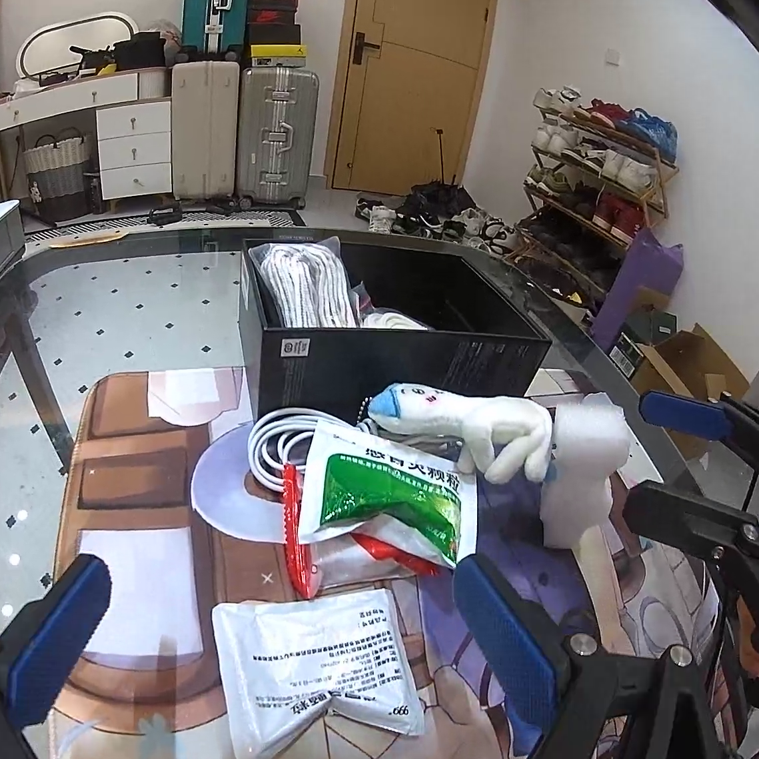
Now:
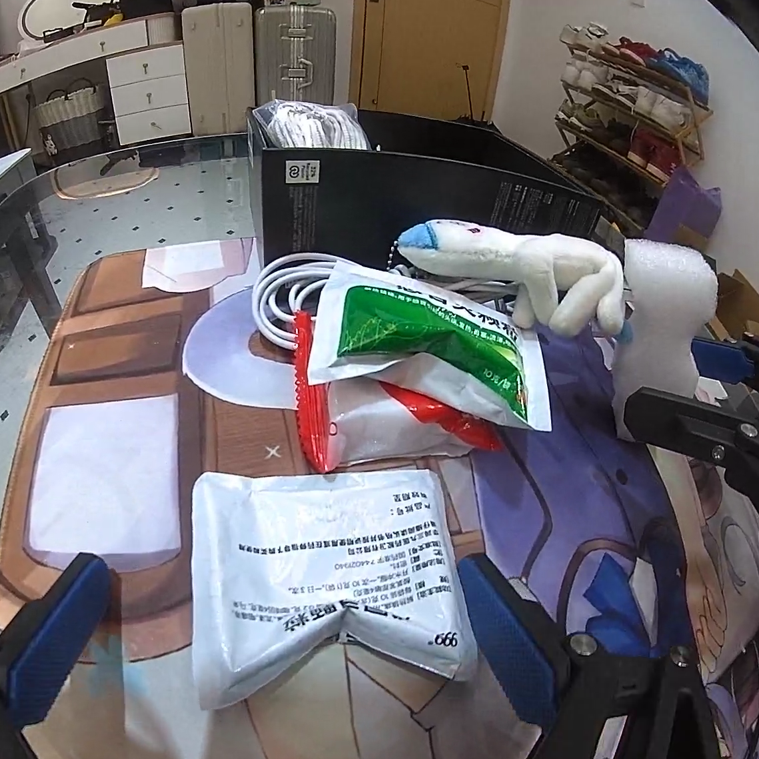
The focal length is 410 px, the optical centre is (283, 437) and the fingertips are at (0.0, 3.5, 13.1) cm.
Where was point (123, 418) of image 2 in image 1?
[148, 545]
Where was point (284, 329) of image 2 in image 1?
[274, 474]
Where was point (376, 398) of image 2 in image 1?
[347, 545]
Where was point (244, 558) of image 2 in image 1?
[258, 666]
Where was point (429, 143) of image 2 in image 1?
[402, 278]
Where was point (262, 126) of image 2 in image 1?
[256, 266]
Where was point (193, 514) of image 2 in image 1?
[215, 633]
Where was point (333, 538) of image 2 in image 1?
[318, 646]
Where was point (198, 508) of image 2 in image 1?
[220, 630]
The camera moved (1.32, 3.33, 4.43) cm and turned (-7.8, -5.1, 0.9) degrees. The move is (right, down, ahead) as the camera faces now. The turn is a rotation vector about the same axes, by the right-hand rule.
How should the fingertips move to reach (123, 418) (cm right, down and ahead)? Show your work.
Match in image 1: (148, 545)
Lens distortion: too large to triangulate
Depth ≈ 14.4 cm
Right of the camera ≈ -5.9 cm
Down from the camera ≈ -0.7 cm
From the fingertips = (right, down, depth) − fingertips = (-5.9, -0.7, 14.4) − (0.0, 3.5, 13.1) = (-5.9, -4.2, 1.3) cm
Between the fingers? no
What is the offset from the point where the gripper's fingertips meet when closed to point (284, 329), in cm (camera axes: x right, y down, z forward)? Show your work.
Match in image 1: (274, 474)
Lens distortion: small
Corrected for the turn = (274, 474) rotated by (7.8, 5.1, -0.9) degrees = (311, 418)
Parallax in y = 418 − 329 = 89 px
Pixels from centre = 418 − 437 = -19 px
Depth = (focal length × move down − pixels from centre × move ahead) ÷ parallax = (410 × 3.33 − (-19) × 4.43) ÷ 89 = (1365.3 − (-84.17)) ÷ 89 = 1449.47 ÷ 89 = 16.3 cm
Right of the camera = (x − centre x) × depth ÷ focal length = (284 − 283) × 16.3 ÷ 410 = 0.0 cm
Down from the camera = (y − centre y) × depth ÷ focal length = (329 − 437) × 16.3 ÷ 410 = -4.3 cm
From the fingertips = (right, down, depth) − fingertips = (0.0, -4.3, 16.3) − (0.0, 3.5, 13.1) = (0.0, -7.8, 3.2) cm
Between the fingers? no
